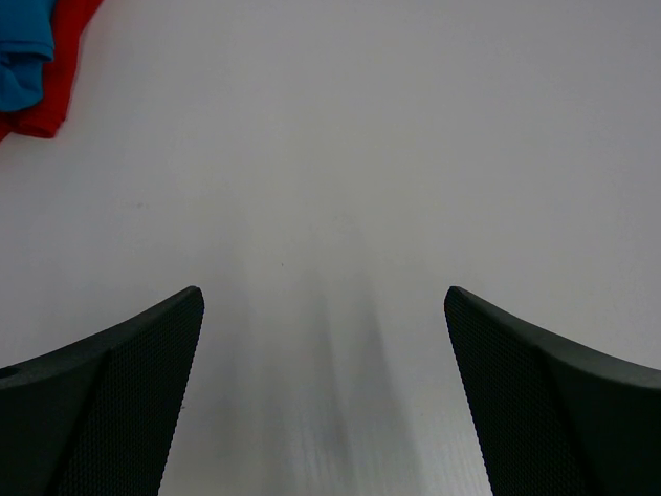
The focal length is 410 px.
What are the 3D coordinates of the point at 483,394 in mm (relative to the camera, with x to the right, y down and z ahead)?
(45, 43, 120)

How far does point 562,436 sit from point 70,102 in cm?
30.1

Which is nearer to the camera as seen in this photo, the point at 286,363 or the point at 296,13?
the point at 286,363

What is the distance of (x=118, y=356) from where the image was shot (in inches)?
3.63

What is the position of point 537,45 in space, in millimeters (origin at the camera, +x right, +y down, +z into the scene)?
(180, -176, 354)

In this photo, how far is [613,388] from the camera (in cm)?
6.5

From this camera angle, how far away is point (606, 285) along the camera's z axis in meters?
0.247

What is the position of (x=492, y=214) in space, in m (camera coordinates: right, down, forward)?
(0.103, -0.021, 0.261)

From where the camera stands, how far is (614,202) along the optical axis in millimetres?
279

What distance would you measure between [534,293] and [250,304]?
0.532 ft

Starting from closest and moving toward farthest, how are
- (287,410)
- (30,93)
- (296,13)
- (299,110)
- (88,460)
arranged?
(88,460) < (287,410) < (30,93) < (299,110) < (296,13)

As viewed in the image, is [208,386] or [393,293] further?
[393,293]

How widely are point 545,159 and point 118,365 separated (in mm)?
295

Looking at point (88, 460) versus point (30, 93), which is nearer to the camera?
point (88, 460)

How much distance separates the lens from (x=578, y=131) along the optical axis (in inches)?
12.16

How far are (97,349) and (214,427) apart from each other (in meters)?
0.109

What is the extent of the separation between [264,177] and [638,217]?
9.93 inches

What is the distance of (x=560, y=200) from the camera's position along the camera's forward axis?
0.898 ft

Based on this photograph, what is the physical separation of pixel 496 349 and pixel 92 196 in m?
0.220

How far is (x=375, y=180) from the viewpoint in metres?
0.260

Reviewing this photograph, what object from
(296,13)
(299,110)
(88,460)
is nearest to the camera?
(88,460)

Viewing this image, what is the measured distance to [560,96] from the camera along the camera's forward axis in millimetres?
325

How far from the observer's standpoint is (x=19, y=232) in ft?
0.698
